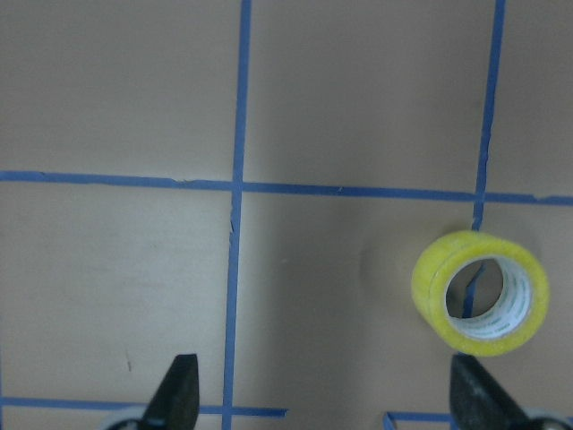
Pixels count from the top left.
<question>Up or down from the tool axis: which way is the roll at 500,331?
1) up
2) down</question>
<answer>2)</answer>
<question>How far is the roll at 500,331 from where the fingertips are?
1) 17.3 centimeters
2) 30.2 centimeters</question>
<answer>2)</answer>
